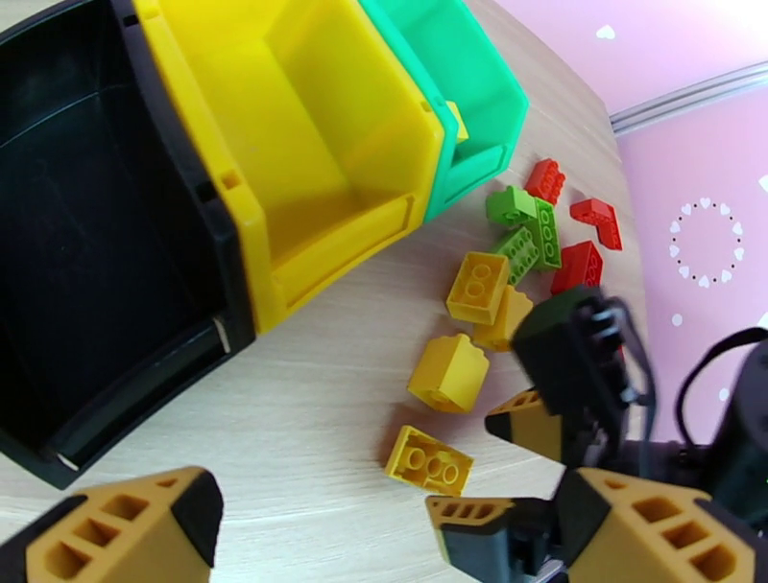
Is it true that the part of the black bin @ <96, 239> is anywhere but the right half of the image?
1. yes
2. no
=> 1.
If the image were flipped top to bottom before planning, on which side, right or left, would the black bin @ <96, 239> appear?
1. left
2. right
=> 1.
